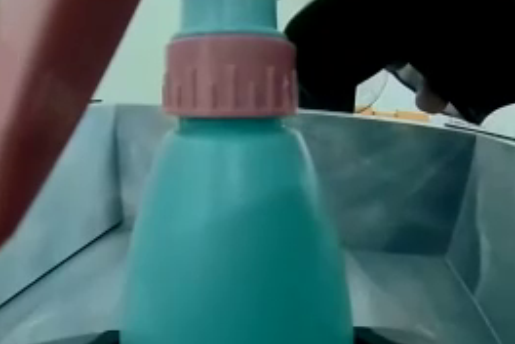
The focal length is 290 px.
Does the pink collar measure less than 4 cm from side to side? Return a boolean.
true

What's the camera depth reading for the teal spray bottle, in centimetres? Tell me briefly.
Approximately 5.6 cm.

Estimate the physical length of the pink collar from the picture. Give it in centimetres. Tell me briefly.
About 2.8 cm.

